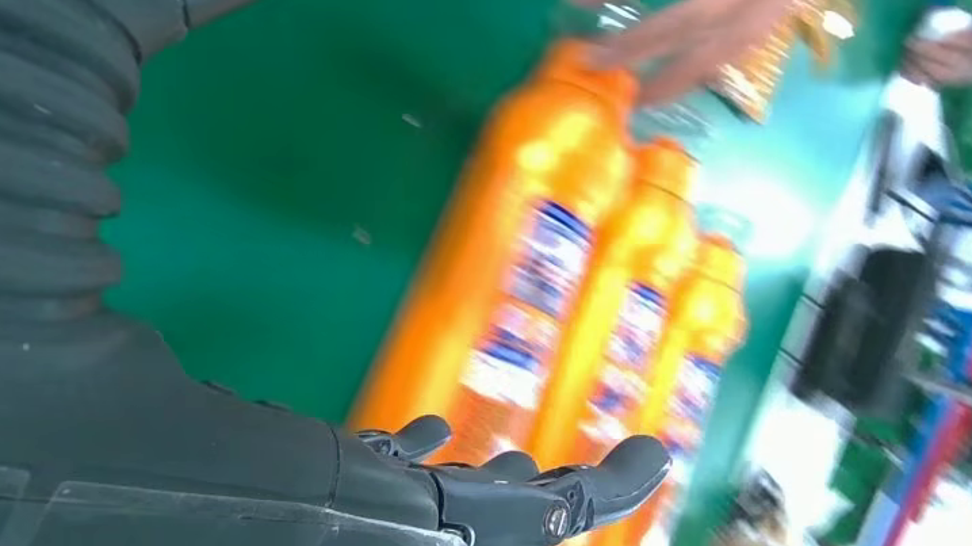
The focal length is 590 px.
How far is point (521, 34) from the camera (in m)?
0.321
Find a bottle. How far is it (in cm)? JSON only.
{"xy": [705, 321], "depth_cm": 44.5}
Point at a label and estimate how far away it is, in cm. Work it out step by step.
Pixel: (619, 393)
Edge pixels: (601, 444), (652, 290)
Size in the image = sqrt((652 - 601)**2 + (444 - 290)**2) = 162 px
Real size ~ 10.1 cm
Distance = focal length * real size / size in the image = 590 * 10.1 / 162 = 36.8 cm
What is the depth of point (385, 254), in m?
0.299
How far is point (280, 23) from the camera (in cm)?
23.4
